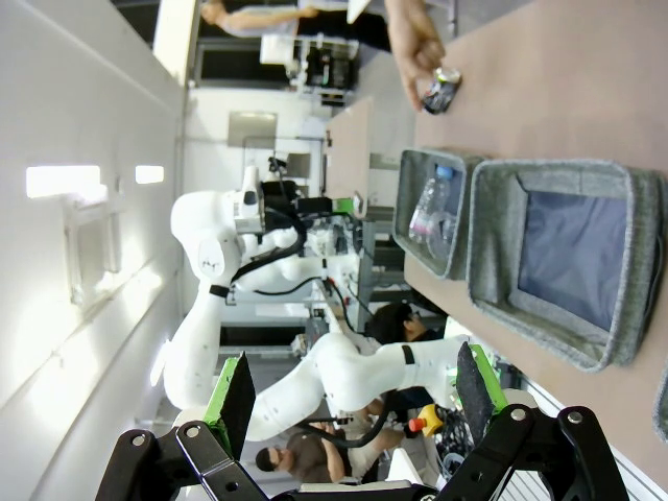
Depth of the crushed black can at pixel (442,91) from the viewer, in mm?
~741 mm
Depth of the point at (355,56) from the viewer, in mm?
~4513 mm
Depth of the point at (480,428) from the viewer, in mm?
~107 mm
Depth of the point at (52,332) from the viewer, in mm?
~1873 mm
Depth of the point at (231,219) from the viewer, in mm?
~678 mm
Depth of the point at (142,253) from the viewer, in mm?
~3713 mm
